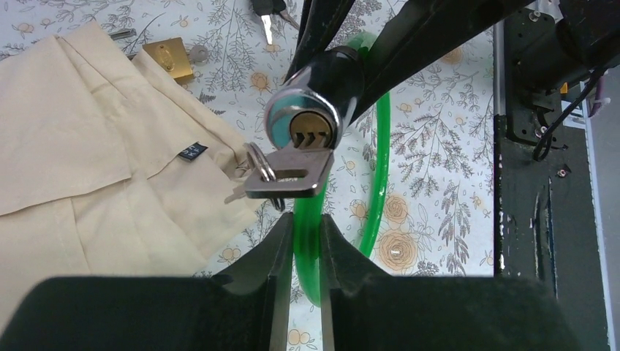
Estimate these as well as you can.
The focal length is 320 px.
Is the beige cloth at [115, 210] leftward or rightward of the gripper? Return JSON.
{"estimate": "left"}
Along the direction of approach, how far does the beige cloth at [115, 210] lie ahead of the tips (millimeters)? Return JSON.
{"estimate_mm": 45}
